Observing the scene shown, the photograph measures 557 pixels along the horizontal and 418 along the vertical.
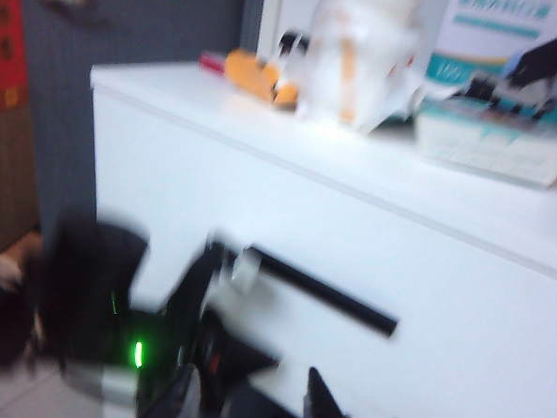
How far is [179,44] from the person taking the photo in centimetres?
108.1

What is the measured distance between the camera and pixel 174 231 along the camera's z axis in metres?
0.44

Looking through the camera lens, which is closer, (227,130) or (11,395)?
(227,130)

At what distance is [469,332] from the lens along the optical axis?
32.0 centimetres

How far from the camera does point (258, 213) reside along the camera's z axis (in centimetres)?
38.3

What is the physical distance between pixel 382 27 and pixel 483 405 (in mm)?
312

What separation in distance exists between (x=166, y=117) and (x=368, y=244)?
221mm

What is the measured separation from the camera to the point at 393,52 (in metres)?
0.35

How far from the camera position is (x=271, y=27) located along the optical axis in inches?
41.05

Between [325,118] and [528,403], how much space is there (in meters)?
0.28

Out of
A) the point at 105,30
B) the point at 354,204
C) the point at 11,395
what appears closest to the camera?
the point at 354,204

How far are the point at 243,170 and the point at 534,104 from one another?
382 millimetres

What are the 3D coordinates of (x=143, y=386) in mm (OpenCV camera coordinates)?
(-99, 131, 317)

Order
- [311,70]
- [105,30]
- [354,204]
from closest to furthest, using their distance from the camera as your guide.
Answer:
[354,204] < [311,70] < [105,30]

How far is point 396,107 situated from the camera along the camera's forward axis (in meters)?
0.38

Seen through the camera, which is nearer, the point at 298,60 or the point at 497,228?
the point at 497,228

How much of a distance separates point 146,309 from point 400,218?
0.678ft

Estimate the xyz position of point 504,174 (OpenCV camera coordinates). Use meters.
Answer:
(0.189, -0.029, 0.354)

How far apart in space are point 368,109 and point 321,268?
0.487 ft

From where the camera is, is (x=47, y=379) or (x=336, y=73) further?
(x=47, y=379)

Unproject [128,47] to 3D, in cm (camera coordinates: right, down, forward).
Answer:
(-35.8, -38.8, 104.1)

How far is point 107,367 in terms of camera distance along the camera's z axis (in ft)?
1.02

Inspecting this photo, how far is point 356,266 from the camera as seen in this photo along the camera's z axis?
13.78 inches
